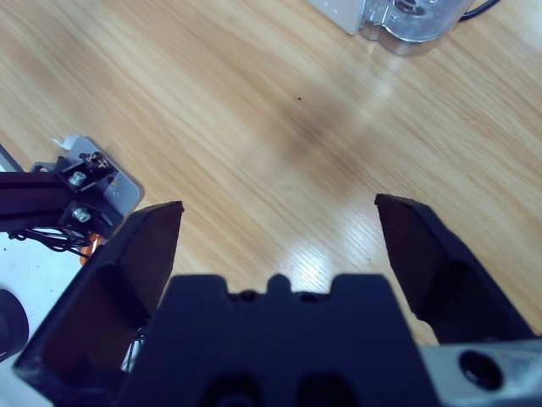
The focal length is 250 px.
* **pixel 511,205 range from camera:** 9.2 inches
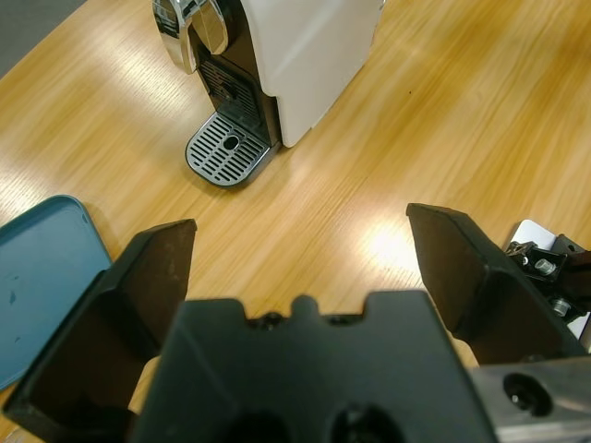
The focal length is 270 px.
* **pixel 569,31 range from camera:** 15.2 inches
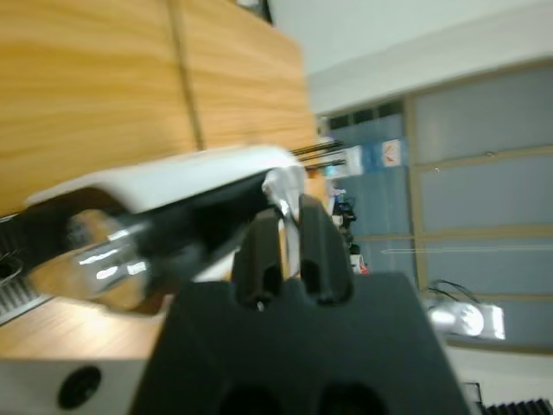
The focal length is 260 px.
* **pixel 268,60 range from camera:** 26.5 inches
